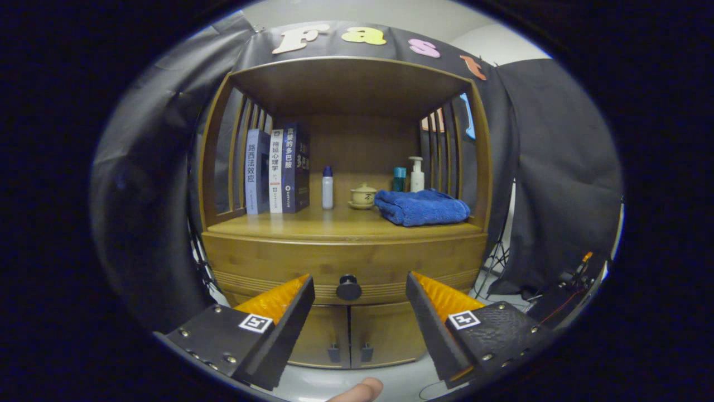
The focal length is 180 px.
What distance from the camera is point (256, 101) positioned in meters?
0.356

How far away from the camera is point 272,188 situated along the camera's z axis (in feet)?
1.403

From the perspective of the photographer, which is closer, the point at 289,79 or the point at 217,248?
the point at 217,248

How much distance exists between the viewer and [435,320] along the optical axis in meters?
0.073

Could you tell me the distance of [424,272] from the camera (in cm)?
28.6

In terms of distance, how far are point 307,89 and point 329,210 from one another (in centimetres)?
38.0

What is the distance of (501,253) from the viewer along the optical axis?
38.71 inches

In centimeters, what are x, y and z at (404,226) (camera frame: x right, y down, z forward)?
(8.3, 4.0, 33.8)

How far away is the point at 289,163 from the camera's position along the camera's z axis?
0.421 metres

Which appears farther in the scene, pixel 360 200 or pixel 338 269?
pixel 360 200

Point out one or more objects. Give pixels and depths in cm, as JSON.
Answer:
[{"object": "blue cap", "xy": [327, 172], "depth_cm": 51.2}, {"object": "round dark knob", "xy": [348, 288], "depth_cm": 23.1}, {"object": "white pump bottle", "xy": [416, 174], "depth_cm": 55.7}, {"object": "cabinet", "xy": [385, 329], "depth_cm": 30.8}, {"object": "saucer", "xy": [362, 207], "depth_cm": 51.8}, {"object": "worktop", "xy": [312, 226], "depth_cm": 32.5}]

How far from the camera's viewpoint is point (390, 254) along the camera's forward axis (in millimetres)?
272

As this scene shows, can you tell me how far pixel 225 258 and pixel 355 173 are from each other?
494 millimetres

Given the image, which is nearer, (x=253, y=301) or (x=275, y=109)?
(x=253, y=301)

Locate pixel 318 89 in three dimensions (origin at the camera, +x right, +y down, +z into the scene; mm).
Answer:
(-102, -338, 349)

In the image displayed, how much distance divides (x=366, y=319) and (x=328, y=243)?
20.0 centimetres

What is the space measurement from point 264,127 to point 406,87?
0.420m

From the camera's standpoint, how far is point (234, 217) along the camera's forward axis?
0.347 metres
